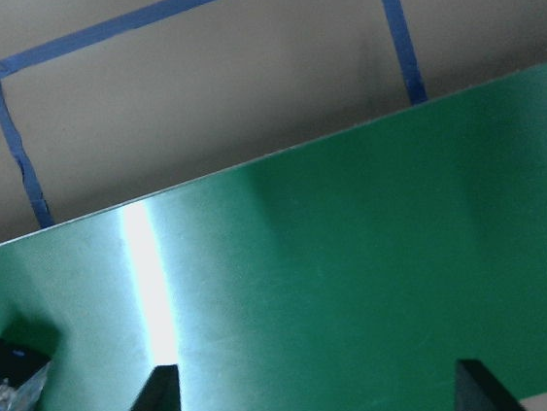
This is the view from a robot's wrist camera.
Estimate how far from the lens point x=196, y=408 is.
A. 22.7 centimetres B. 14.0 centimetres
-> A
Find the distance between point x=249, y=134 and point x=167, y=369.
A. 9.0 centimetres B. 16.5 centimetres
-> B
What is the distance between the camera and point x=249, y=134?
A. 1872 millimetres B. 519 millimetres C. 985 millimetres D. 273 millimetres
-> D
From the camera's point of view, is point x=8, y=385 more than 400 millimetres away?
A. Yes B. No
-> B
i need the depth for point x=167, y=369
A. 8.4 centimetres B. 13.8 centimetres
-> B
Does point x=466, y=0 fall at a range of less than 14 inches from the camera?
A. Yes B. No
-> A
